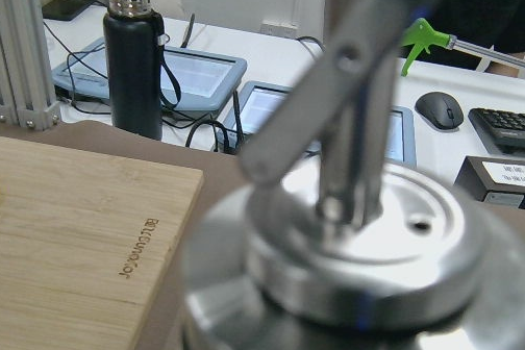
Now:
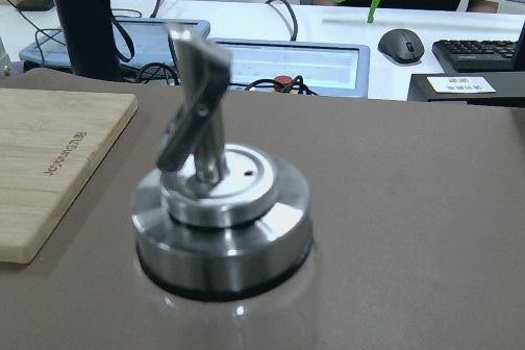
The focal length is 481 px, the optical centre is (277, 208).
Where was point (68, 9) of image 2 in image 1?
[119, 52]
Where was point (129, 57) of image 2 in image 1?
[175, 103]
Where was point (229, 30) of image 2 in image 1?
[263, 72]
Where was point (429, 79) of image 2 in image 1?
[485, 165]
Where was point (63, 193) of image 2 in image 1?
[144, 306]
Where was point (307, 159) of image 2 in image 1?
hidden
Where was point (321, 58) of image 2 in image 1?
hidden
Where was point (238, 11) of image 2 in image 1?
[269, 48]
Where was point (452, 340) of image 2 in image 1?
out of view
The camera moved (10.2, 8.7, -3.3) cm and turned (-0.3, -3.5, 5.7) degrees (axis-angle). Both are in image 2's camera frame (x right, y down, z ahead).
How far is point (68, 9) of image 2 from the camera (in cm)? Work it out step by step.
Match in image 1: (119, 52)
Lens distortion: small
With the camera's turn undone = (119, 52) rotated by (0.3, 3.5, -5.7) degrees = (136, 67)
Parallax in x = 136 - 68 = 68 px
Pixels from centre = 136 - 277 = -141 px
Depth = (focal length * move right - pixels from centre * move ahead) / parallax = (481 * 10.2 - (-141) * (-3.3)) / 68 = (4906.2 - 465.3) / 68 = 4440.9 / 68 = 65.3 cm
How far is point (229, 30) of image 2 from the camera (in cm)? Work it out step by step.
Match in image 1: (263, 72)
Lens distortion: small
With the camera's turn undone = (263, 72) rotated by (0.3, 3.5, -5.7) degrees = (279, 70)
Parallax in x = 279 - 229 = 50 px
Pixels from centre = 279 - 277 = 2 px
Depth = (focal length * move right - pixels from centre * move ahead) / parallax = (481 * 10.2 - 2 * (-3.3)) / 50 = (4906.2 - (-6.6)) / 50 = 4912.8 / 50 = 98.3 cm
